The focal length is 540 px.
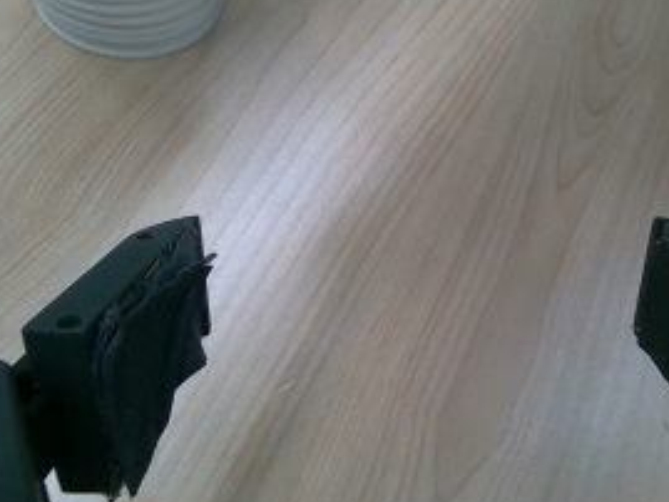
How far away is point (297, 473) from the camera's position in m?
0.158

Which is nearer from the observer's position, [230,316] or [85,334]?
[85,334]

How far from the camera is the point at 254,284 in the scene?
17.9cm

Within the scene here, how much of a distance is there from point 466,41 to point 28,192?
18.5cm

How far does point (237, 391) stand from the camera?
0.165m

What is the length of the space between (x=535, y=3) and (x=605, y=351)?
17.2cm

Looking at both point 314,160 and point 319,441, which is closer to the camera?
point 319,441

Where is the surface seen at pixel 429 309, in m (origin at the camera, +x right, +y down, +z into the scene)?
(0.033, 0.020, 0.184)

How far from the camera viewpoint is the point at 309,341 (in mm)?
174

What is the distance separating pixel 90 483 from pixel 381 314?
120 mm

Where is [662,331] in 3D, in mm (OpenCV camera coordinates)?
(49, 12, 78)

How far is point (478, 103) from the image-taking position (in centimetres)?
22.4

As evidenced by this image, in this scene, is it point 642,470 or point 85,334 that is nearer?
point 85,334

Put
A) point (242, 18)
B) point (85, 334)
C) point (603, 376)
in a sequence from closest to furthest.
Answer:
point (85, 334) < point (603, 376) < point (242, 18)

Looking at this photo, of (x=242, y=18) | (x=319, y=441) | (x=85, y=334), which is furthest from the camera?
(x=242, y=18)

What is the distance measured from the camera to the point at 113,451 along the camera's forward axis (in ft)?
0.234

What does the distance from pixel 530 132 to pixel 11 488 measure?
217mm

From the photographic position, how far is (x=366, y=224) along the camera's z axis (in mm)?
194

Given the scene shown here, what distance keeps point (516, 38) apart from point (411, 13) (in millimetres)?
50

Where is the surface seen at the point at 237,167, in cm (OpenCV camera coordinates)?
(-3.4, -3.0, 19.6)

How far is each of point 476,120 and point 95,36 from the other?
14.9 centimetres

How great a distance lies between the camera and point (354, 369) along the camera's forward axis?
0.173 m

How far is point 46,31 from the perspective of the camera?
0.208 meters
